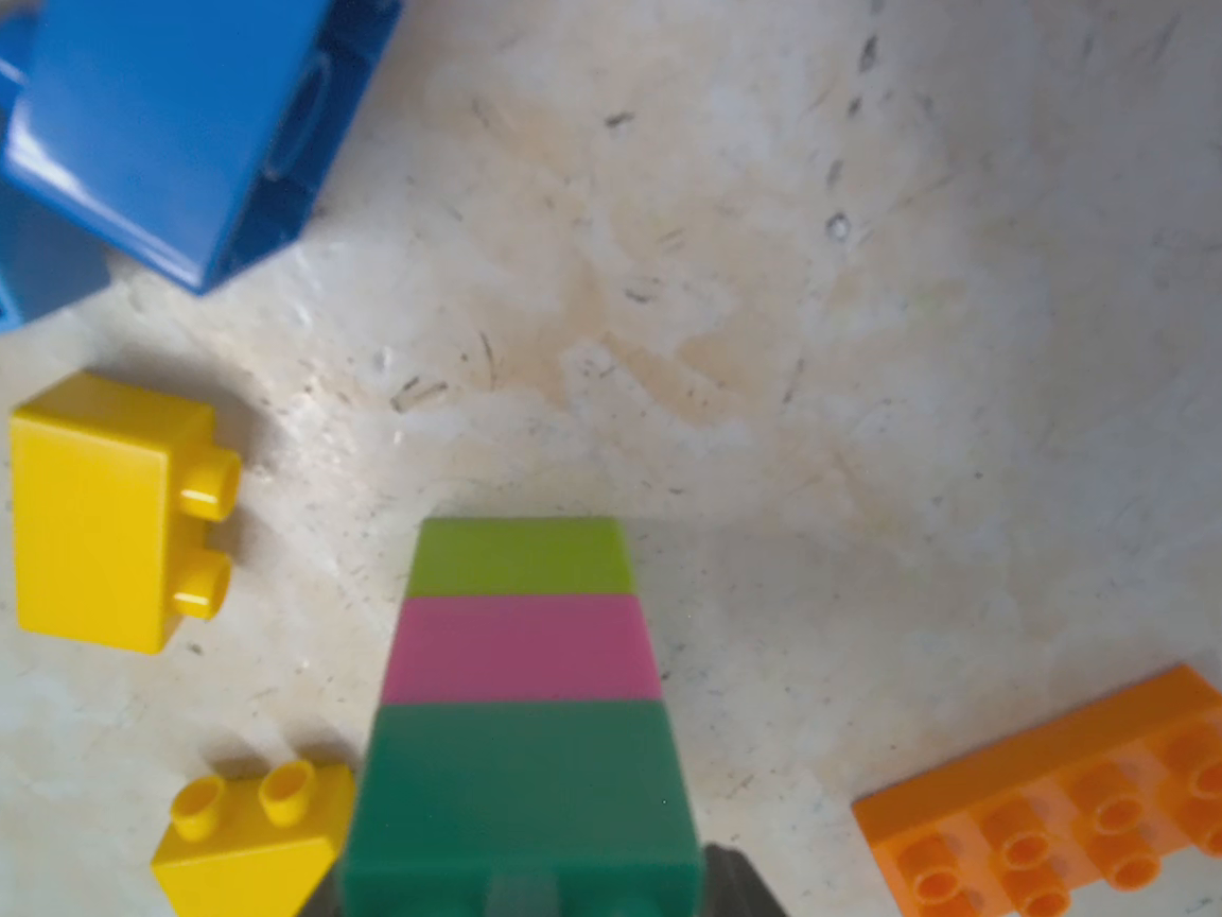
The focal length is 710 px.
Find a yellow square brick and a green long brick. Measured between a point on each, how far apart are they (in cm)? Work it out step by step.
Yellow square brick: at (124, 472), depth ≈ 9.0 cm
Green long brick: at (477, 557), depth ≈ 10.2 cm
Offset across the image ≈ 4.5 cm
Depth offset = 10.2 - 9.0 = 1.2 cm
Straight-line distance = √(offset across the image² + depth offset²) = √(4.5² + 1.2²) = 4.7 cm
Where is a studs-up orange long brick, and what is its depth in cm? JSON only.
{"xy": [1106, 786], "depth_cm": 12.2}
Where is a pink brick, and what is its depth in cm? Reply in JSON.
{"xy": [477, 645], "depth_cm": 8.6}
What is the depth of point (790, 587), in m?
0.118
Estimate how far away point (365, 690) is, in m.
0.124
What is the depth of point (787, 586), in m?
0.118
